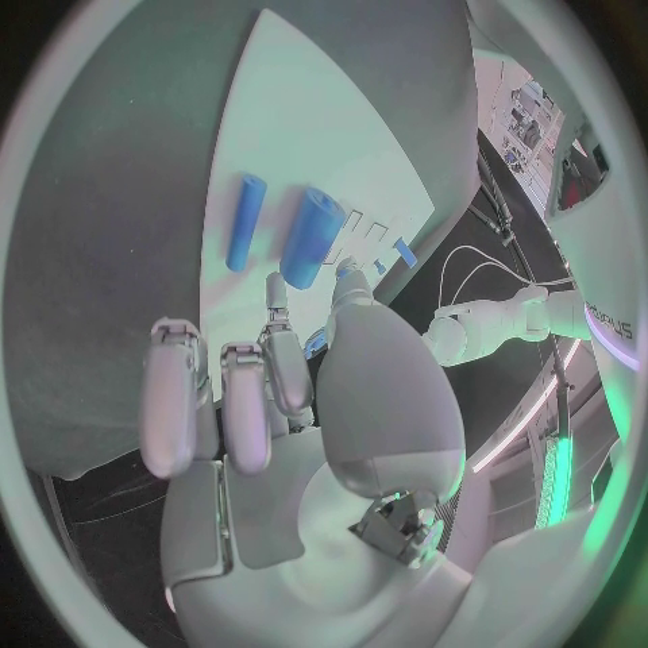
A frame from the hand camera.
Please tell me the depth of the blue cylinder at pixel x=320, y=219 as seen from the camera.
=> 110 millimetres
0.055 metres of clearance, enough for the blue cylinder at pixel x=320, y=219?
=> yes
